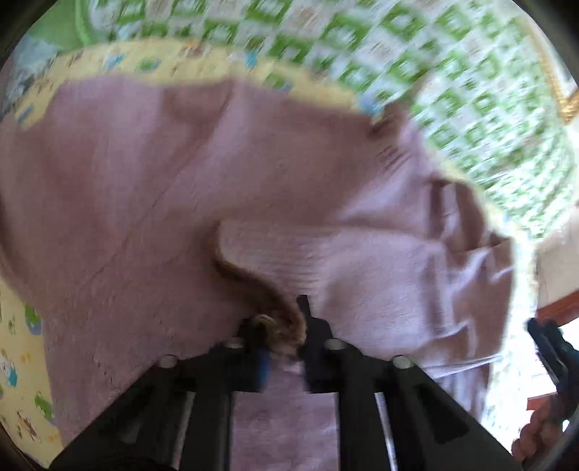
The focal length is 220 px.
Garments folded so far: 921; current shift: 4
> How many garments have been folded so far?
921 garments
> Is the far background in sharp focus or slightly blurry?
Slightly blurry
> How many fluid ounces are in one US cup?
There are 8 fluid ounces in one US cup.
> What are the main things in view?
Mauve garment, yellow printed fabric, green-and-white patterned fabric, black gripper
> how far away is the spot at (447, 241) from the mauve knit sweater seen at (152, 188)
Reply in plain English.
Straight-line distance, the mauve knit sweater seen at (152, 188) to the spot at (447, 241): 10.5 inches.
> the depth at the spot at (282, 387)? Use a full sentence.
The range from the camera to the spot at (282, 387) is 4.4 inches.
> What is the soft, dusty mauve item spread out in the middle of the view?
A garment, like a sweater
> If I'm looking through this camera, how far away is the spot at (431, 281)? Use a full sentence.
The camera's distance to the spot at (431, 281) comes out to 6.5 inches.
